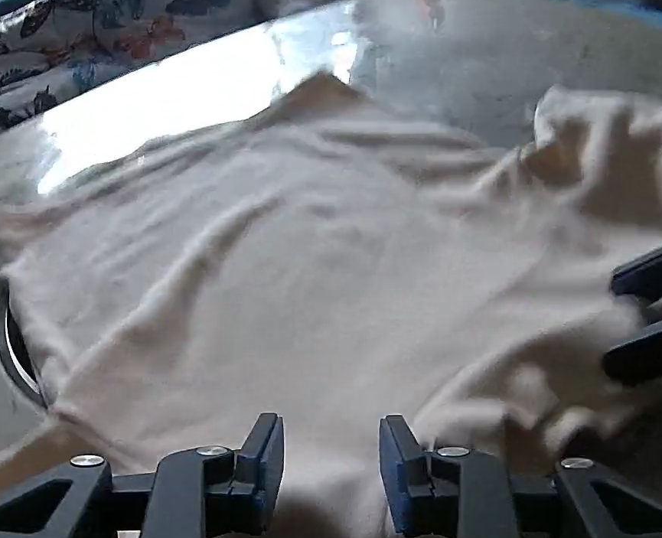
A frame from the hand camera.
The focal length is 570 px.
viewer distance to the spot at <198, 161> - 0.37 metres
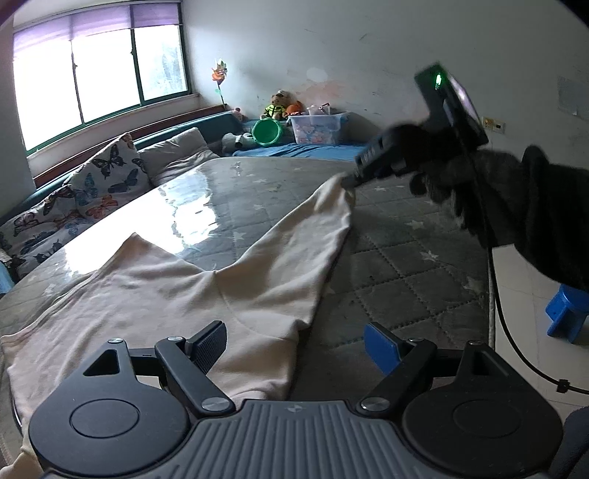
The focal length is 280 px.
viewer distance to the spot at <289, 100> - 2.14 metres
